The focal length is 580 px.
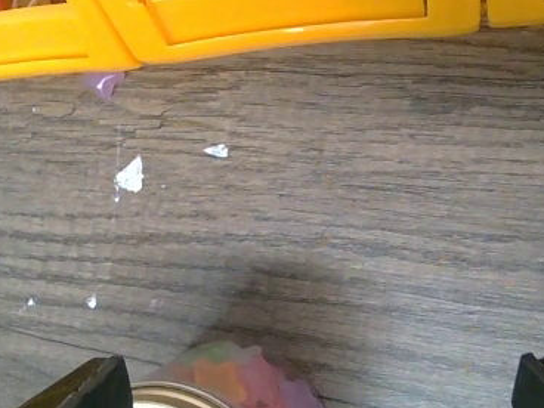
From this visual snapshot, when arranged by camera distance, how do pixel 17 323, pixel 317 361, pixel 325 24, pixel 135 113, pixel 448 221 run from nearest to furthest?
1. pixel 325 24
2. pixel 448 221
3. pixel 317 361
4. pixel 135 113
5. pixel 17 323

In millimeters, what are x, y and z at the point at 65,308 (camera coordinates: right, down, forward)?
(-92, 47, 267)

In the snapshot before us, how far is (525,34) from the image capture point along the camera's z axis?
19.0 cm

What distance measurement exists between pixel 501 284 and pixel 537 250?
17 millimetres

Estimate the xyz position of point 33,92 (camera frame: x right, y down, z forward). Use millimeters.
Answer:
(-108, -51, 268)

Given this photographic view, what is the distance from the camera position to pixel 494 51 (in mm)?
194

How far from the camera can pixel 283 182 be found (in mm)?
226

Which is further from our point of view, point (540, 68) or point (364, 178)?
point (364, 178)

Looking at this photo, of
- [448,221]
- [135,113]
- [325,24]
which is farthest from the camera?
[135,113]

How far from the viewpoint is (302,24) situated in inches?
7.21

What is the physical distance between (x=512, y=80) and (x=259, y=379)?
13.7cm

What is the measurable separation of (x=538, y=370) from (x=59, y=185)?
22.7cm

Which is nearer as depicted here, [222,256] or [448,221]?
[448,221]

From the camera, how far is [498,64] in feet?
0.64

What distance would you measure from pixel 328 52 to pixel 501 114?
0.07m

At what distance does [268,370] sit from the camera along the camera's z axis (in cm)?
21.5

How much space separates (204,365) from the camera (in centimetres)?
20.7

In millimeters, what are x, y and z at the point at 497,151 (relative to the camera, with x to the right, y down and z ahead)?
(79, -18, 196)

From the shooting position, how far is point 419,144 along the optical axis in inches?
8.10

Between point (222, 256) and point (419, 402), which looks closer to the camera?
point (419, 402)

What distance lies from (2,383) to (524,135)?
0.843 ft

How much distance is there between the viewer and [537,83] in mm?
190

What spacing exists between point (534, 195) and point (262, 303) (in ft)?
0.36
